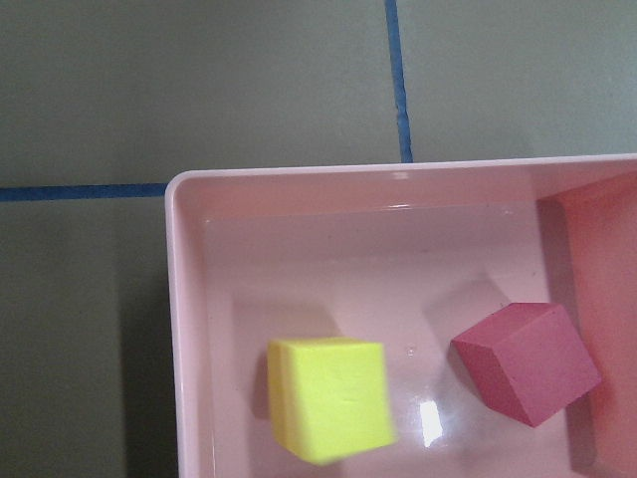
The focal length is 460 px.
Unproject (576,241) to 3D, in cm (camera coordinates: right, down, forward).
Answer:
(21.7, 0.0, 38.9)

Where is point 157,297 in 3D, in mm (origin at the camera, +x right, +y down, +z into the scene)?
(-117, 40, 336)

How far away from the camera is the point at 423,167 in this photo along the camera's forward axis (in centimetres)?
27.5

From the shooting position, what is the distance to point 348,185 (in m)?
0.295

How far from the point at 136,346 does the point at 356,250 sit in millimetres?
176

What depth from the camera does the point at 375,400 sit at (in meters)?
0.285

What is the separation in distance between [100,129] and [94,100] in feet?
0.077

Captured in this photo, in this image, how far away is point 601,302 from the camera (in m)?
0.368

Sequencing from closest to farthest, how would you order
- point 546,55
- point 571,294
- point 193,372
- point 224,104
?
point 193,372 → point 224,104 → point 571,294 → point 546,55

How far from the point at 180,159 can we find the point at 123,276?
96 millimetres

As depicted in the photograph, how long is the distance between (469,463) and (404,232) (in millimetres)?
186

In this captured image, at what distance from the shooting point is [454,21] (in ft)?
1.328

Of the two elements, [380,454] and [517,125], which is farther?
[517,125]

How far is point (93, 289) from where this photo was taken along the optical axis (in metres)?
0.330

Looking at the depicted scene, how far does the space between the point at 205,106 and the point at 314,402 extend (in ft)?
0.767

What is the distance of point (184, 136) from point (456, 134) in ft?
0.730

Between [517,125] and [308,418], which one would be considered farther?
[517,125]

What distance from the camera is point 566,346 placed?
1.042ft

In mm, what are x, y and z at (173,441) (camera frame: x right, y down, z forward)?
(-103, 141, 327)

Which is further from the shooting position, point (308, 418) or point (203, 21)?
point (203, 21)

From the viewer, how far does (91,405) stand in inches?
12.64

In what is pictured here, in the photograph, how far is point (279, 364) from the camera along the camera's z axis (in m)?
0.308

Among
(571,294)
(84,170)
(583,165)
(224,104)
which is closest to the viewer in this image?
(583,165)
